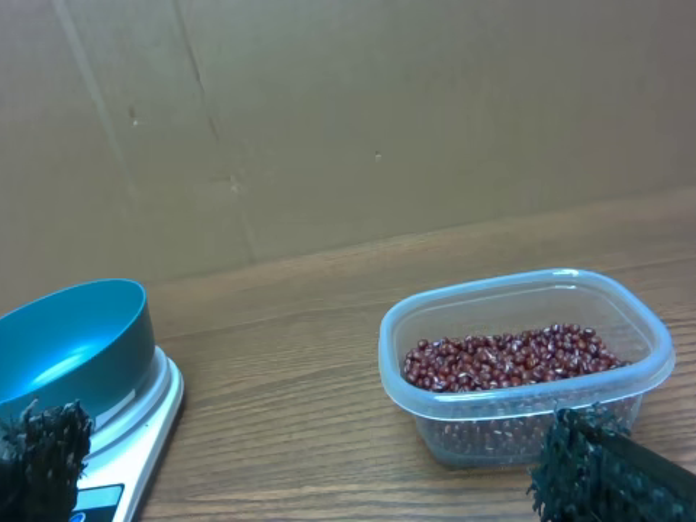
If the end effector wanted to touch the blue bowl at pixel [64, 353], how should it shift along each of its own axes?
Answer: Left by 23.8 cm, down by 18.9 cm and forward by 28.5 cm.
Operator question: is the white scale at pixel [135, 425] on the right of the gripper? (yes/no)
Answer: No.
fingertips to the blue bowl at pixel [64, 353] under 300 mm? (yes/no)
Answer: No.
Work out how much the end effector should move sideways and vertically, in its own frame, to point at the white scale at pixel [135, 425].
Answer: Left by 14.1 cm and down by 19.3 cm.
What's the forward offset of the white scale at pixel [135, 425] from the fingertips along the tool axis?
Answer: 20.0 cm.
